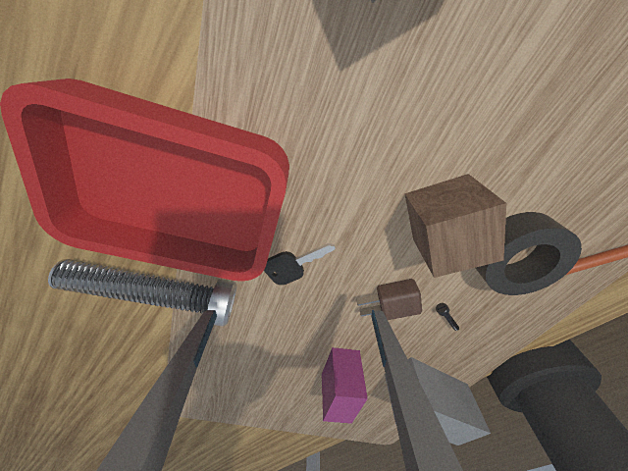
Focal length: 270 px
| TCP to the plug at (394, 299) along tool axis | 3 cm |
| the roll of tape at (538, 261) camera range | 18 cm |
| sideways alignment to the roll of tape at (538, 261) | Right 16 cm |
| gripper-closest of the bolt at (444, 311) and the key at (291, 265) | The key |
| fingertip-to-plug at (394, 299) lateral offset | Right 7 cm |
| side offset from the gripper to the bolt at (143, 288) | Left 10 cm |
